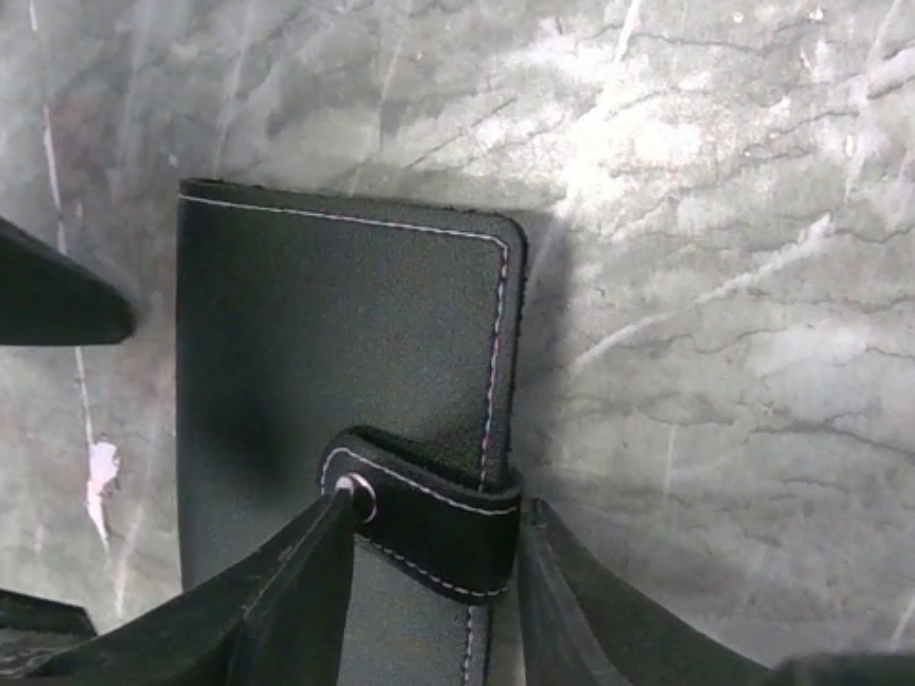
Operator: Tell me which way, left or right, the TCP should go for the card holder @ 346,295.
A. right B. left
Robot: B.
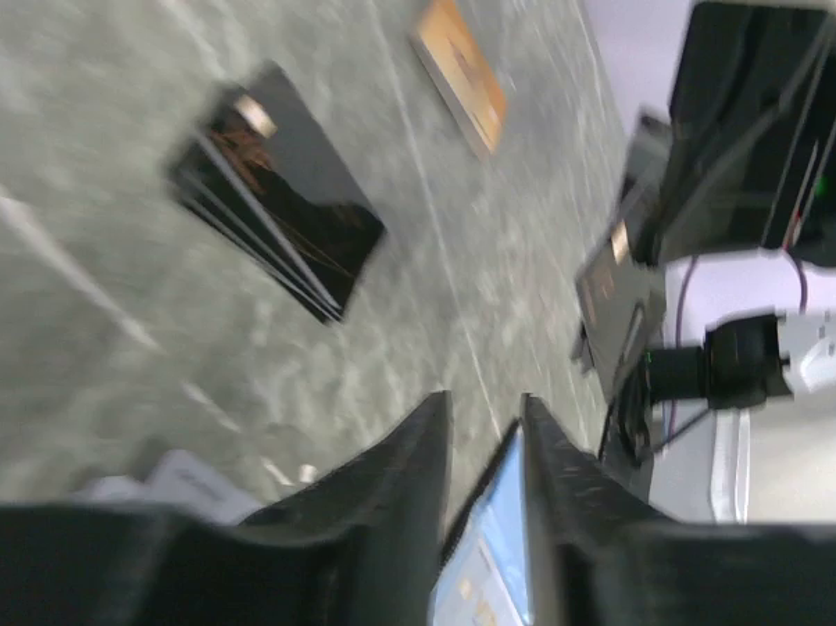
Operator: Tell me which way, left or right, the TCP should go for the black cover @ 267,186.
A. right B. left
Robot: B.
